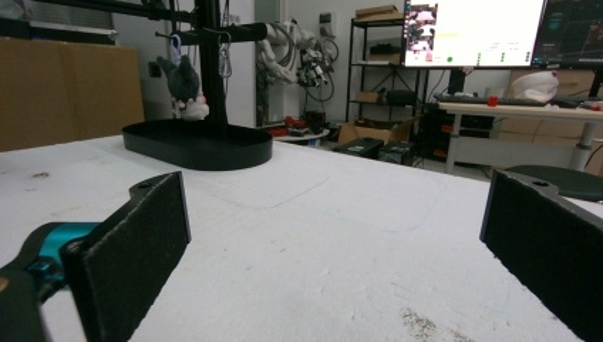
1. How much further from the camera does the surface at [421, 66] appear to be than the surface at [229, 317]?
about 1.445 metres
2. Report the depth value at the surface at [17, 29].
about 0.390 metres
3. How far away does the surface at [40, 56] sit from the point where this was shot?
about 1.429 metres
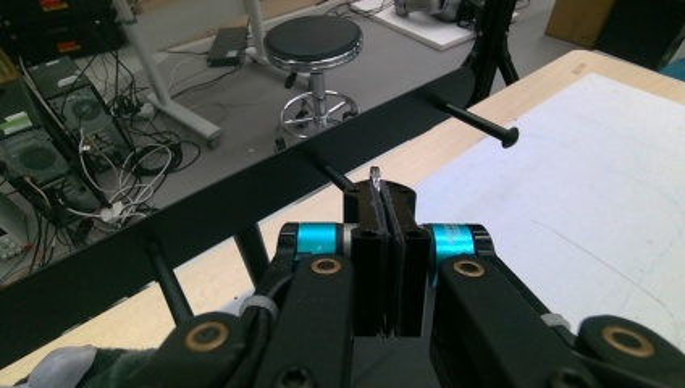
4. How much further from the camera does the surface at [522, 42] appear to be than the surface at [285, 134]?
about 0.572 metres
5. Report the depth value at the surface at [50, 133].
about 1.060 metres
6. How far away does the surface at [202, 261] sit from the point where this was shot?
about 0.350 metres
